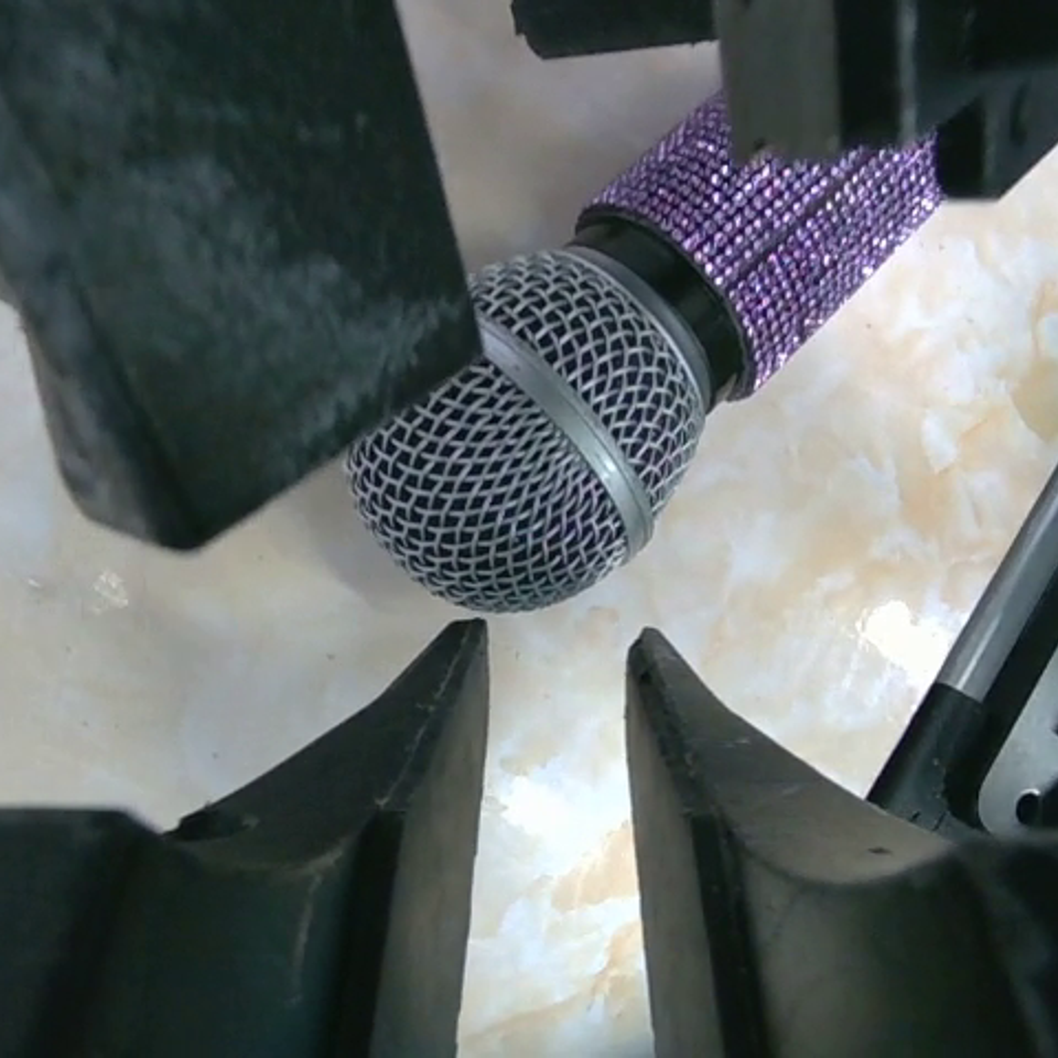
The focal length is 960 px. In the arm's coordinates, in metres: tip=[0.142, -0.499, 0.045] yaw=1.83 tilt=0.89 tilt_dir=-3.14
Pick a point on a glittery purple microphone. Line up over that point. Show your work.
Glittery purple microphone: pixel (640, 320)
Where the gripper would land: (500, 630)
Error right in the image ≈ 0.008 m
Error up in the image ≈ 0.050 m
Image right, in the arm's axes = (cos(yaw), sin(yaw)) = (cos(1.83), sin(1.83)) = (-0.256, 0.967)
Image up, in the arm's axes = (-sin(yaw), cos(yaw)) = (-0.967, -0.256)
Move = error right × image right + error up × image up = 0.008 × (-0.256, 0.967) + 0.050 × (-0.967, -0.256) = (-0.050, -0.005) m
Goal = tip + move = (0.142, -0.499) + (-0.050, -0.005) = (0.092, -0.504) m
Length of the move = √((-0.050)² + (-0.005)²) = 0.050 m
Lined up to begin with (within 0.02 m)? 0.050 ≥ 0.02, so no
